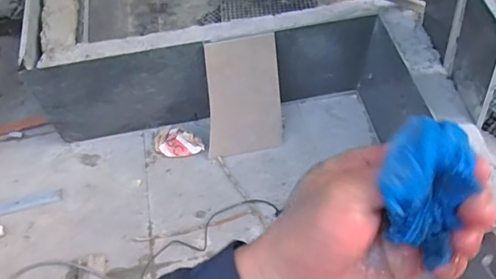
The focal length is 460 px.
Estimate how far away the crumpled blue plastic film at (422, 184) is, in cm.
22.9
